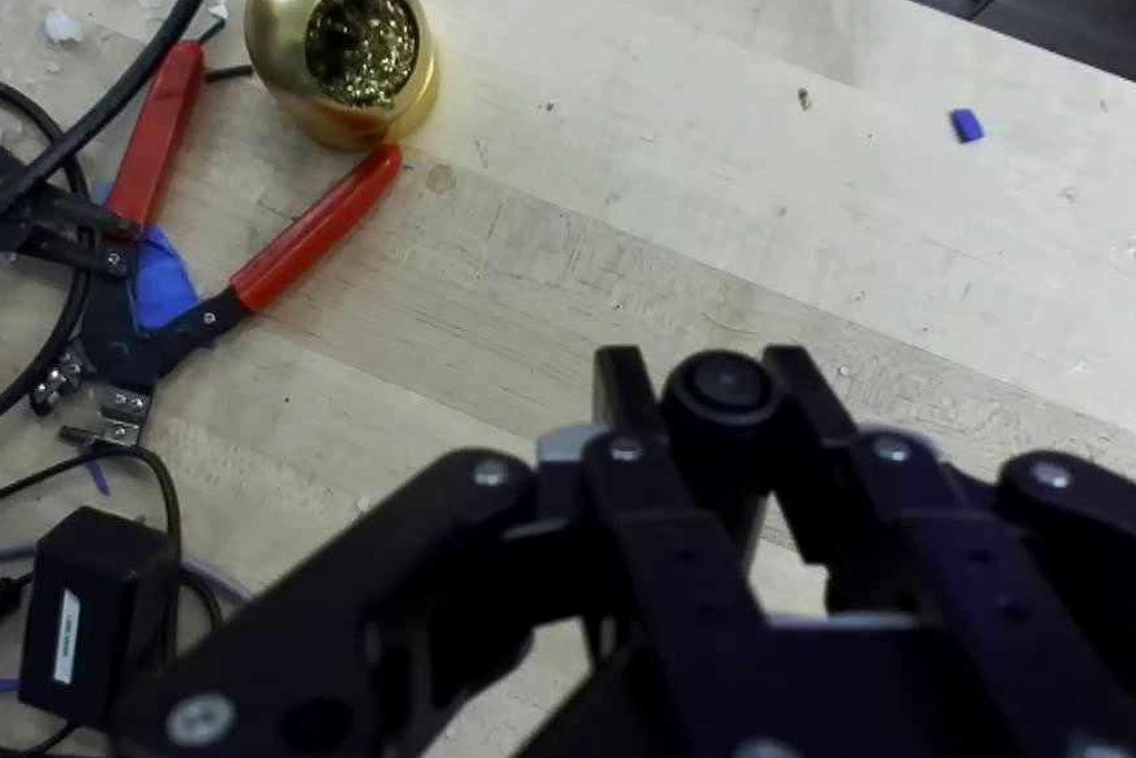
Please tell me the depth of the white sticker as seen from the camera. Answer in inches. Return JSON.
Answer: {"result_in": 12.9}
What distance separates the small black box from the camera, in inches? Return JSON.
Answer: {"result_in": 12.7}
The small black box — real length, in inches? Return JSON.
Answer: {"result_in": 2.9}
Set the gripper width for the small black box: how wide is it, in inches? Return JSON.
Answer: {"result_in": 2.1}
